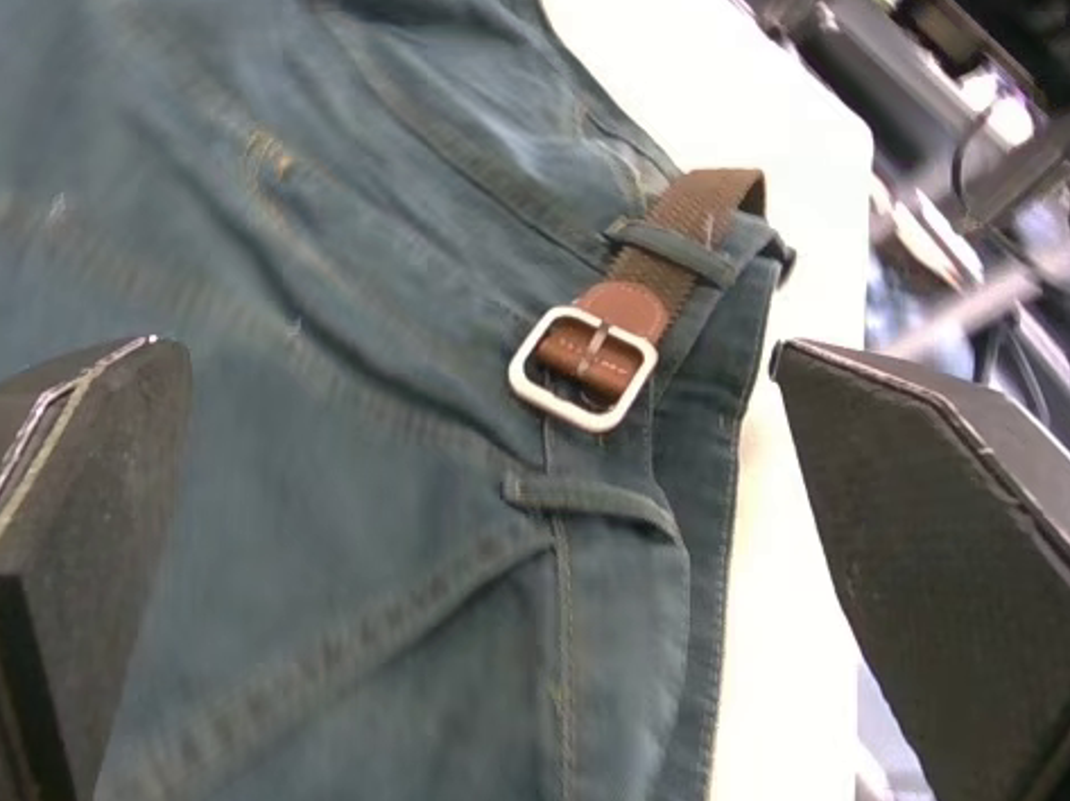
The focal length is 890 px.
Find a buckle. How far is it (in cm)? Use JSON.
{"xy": [596, 421], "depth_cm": 28.5}
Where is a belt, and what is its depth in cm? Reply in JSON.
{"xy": [596, 342], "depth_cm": 30.2}
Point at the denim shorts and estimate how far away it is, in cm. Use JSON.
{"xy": [315, 150], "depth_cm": 31.5}
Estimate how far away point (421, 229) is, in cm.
32.0
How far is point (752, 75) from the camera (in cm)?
61.8
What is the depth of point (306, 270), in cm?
28.0
